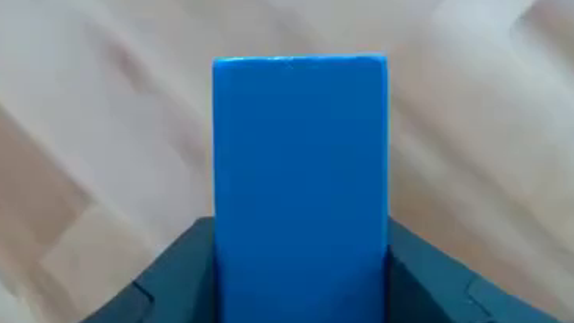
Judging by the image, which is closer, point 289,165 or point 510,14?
point 289,165

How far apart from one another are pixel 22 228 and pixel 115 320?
0.417ft

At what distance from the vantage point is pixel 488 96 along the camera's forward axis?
6.89 inches

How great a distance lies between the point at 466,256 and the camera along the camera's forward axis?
17.3cm

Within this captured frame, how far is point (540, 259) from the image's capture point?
17.3cm

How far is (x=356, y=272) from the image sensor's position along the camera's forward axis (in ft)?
0.289

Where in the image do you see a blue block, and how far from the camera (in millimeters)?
[301, 214], 88 millimeters

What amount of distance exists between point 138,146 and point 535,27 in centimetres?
13.9

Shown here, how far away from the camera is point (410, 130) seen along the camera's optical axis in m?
0.174

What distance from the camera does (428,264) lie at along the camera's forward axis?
0.276 ft

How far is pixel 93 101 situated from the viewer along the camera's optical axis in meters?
0.170

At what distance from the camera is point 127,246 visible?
0.169m

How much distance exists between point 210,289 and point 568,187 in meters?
0.139

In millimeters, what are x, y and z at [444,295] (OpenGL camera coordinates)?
(21, -18, -73)

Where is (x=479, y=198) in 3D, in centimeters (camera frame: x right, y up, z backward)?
(6.2, -1.2, -17.4)

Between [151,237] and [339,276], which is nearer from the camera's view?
[339,276]

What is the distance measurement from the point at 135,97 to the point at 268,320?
10.8 cm

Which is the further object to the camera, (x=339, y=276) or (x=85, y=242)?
(x=85, y=242)
